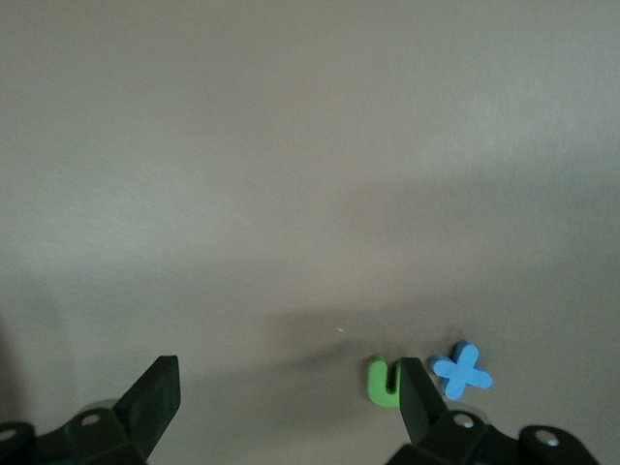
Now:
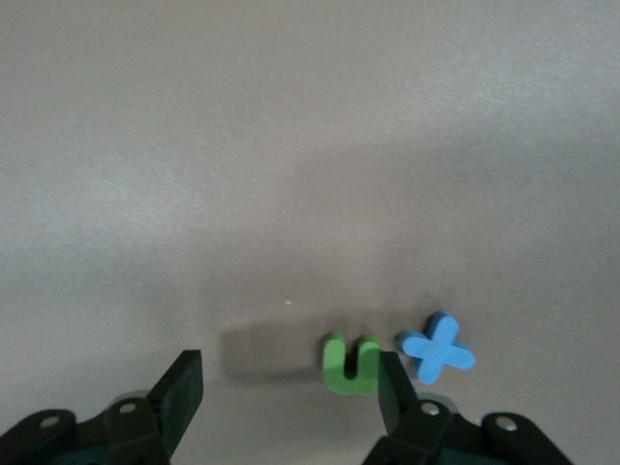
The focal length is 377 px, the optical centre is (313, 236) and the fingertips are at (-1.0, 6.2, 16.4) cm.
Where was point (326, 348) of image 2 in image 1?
[371, 367]
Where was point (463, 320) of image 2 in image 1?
[482, 348]
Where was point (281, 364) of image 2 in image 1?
[332, 380]
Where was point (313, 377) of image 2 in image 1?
[359, 391]
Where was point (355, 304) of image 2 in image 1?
[394, 332]
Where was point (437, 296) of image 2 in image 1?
[461, 328]
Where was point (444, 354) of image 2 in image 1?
[467, 375]
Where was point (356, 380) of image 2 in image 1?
[395, 394]
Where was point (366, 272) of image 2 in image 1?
[404, 307]
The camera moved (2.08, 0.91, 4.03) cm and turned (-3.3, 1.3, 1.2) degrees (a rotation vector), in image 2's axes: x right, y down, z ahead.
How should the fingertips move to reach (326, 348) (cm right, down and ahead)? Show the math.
In image 1: (371, 367)
Lens distortion: small
Without the rotation = (371, 367) rotated by (3.3, -1.3, -1.2) degrees = (364, 342)
Shift in x = 364 - 326 = 38 px
Pixels from centre = 364 - 313 = 51 px
Depth = (focal length × move right - pixels from centre × move ahead) / shift = (377 × 2.08 - 51 × 4.03) / 38 = (784.16 - 205.53) / 38 = 578.63 / 38 = 15.2 cm
Right of the camera = (x - centre x) × depth / focal length = (326 - 313) × 15.2 / 377 = 0.5 cm
Down from the camera = (y - centre y) × depth / focal length = (348 - 236) × 15.2 / 377 = 4.5 cm
Offset = (right, down, depth) - fingertips = (0.5, 4.5, 15.2) - (-1.0, 6.2, 16.4) = (1.5, -1.7, -1.2) cm
Between the fingers? maybe
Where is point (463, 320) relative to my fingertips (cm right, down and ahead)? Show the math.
In image 1: (482, 348)
Lens distortion: small
Without the rotation = (482, 348) rotated by (3.3, -1.3, -1.2) degrees = (471, 320)
Shift in x = 471 - 463 = 8 px, too small to triangulate
Estimated depth ≈ 15.7 cm
Right of the camera = (x - centre x) × depth / focal length = (463 - 313) × 15.7 / 377 = 6.2 cm
Down from the camera = (y - centre y) × depth / focal length = (320 - 236) × 15.7 / 377 = 3.5 cm
Offset = (right, down, depth) - fingertips = (6.2, 3.5, 15.7) - (-1.0, 6.2, 16.4) = (7.2, -2.7, -0.7) cm
Between the fingers? no
